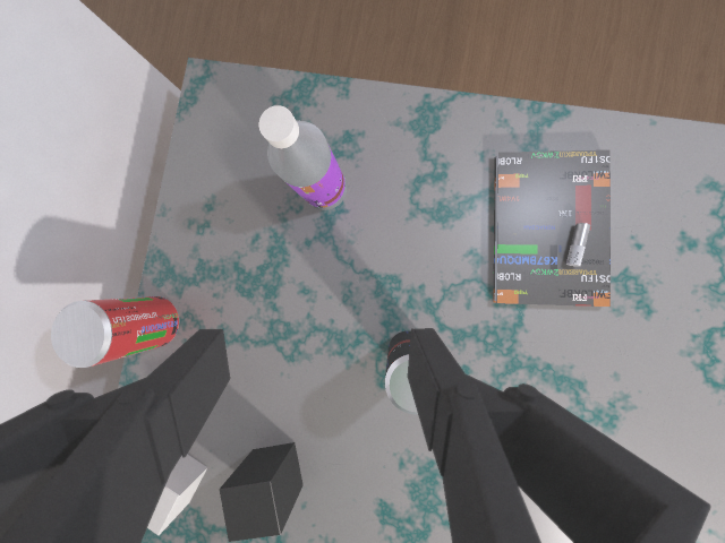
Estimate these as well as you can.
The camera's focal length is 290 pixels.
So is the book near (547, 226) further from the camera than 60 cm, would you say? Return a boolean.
false
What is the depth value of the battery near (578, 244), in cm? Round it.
Roughly 34 cm.
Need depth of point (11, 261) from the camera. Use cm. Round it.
Its depth is about 37 cm.
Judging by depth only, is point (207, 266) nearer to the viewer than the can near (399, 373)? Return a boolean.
false
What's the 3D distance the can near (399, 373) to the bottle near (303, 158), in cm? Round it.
About 21 cm apart.
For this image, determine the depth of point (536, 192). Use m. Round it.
It's roughly 0.36 m from the lens.
